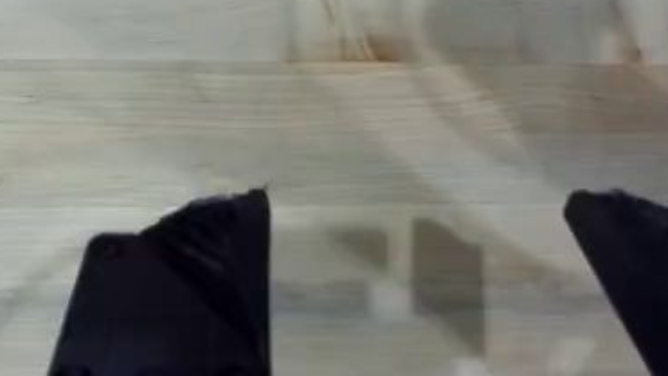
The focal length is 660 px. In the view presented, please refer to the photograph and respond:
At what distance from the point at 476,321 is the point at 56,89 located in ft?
0.961

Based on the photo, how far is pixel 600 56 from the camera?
0.447 metres

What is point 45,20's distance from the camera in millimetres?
389

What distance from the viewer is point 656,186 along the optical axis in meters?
0.443

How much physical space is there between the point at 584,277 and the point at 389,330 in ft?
0.418

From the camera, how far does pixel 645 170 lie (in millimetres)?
443

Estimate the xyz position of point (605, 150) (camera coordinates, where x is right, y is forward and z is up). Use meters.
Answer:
(0.174, 0.440, 0.025)

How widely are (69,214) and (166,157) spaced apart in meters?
0.067

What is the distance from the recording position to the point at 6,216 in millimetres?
373

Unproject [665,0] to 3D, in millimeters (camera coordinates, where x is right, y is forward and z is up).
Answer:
(222, 460, 127)

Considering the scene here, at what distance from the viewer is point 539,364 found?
1.367ft

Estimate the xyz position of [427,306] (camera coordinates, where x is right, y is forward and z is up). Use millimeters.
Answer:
(56, 409, -72)

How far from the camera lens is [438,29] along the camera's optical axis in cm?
43.1

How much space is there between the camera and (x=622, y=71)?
17.65 inches

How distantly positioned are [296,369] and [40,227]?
0.569ft

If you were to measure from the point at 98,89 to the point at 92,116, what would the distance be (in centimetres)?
1.7

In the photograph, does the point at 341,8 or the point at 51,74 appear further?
the point at 341,8

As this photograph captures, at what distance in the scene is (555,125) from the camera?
0.436 m

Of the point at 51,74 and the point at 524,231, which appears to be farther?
the point at 524,231

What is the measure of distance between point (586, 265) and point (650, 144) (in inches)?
3.61

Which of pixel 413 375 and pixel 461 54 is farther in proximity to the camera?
pixel 461 54
